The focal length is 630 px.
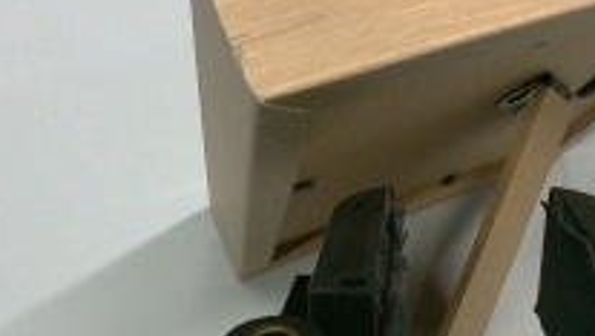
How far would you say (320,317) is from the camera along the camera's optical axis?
0.250 ft

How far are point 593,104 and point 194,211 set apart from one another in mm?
128

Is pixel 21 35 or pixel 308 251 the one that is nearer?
pixel 308 251

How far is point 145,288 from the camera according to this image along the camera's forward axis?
7.44 inches

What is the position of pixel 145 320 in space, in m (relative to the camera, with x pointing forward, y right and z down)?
(0.182, -0.042, 0.043)

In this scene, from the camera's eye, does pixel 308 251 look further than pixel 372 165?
Yes

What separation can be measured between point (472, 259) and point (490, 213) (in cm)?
1.1

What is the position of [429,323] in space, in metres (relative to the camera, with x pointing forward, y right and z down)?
(0.175, 0.038, 0.045)

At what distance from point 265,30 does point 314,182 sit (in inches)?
2.37

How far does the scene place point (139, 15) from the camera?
0.273m

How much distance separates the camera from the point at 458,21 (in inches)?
3.22

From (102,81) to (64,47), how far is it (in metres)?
0.026

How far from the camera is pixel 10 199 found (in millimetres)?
214

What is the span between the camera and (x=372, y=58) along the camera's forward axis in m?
0.078

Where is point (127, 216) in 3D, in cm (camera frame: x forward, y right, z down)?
(20.7, -5.1, 1.6)

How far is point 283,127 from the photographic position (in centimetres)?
8.4

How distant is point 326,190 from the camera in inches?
5.73

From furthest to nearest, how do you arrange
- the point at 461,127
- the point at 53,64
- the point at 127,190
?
the point at 53,64 > the point at 127,190 > the point at 461,127

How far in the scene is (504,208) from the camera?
13.8 cm

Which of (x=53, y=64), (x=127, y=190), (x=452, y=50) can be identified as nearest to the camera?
(x=452, y=50)

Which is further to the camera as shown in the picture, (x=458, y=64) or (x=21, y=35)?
(x=21, y=35)

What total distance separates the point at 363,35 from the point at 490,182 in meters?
0.140
